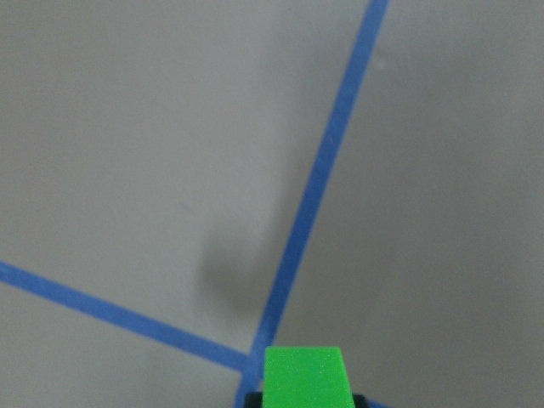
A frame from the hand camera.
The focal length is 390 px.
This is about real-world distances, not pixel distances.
The segment joining the spot at pixel x=337, y=244 and the spot at pixel x=411, y=365 has a length of 7.7 centimeters.
The distance of the spot at pixel x=263, y=23 from the spot at pixel x=382, y=147 is about 9.2 centimeters.
The spot at pixel x=263, y=23 appears at a camera distance of 21.1 centimeters.
The spot at pixel x=327, y=247 and the spot at pixel x=373, y=153 are 5.6 centimeters apart.
From where the picture was taken, the spot at pixel x=327, y=247 is about 21.2 centimeters away.
The camera sees the spot at pixel x=230, y=30 at a depth of 21.2 centimeters.
The distance from the camera to the spot at pixel x=337, y=244 is 21.2 centimeters.
